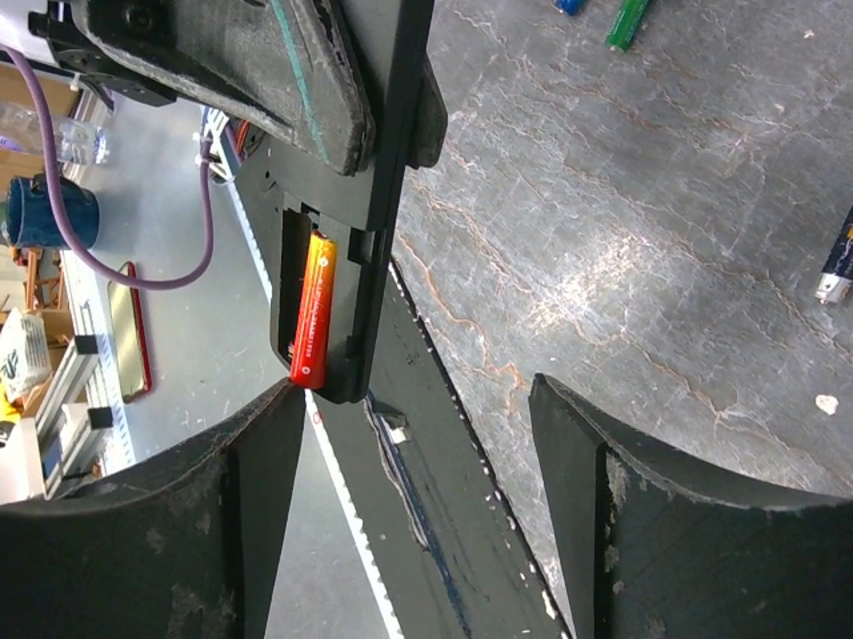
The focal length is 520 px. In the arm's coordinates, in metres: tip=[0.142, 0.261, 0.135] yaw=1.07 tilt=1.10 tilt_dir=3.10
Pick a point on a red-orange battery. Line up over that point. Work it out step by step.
Red-orange battery: pixel (315, 306)
Where the gripper would land: (593, 365)
Gap right in the picture ≈ -0.010 m
Gap up in the picture ≈ 0.022 m
Picture right, in the arm's axes = (cos(yaw), sin(yaw)) = (cos(1.07), sin(1.07)) = (0.480, 0.877)
Picture up, in the arm's axes = (-sin(yaw), cos(yaw)) = (-0.877, 0.480)
Move = gap right × picture right + gap up × picture up = -0.010 × (0.480, 0.877) + 0.022 × (-0.877, 0.480) = (-0.024, 0.002) m
New position = tip + move = (0.142, 0.261) + (-0.024, 0.002) = (0.118, 0.263) m
Distance to move = √((-0.024)² + 0.002²) = 0.024 m
Already lined up (within 0.02 m)? 0.024 ≥ 0.02, so no
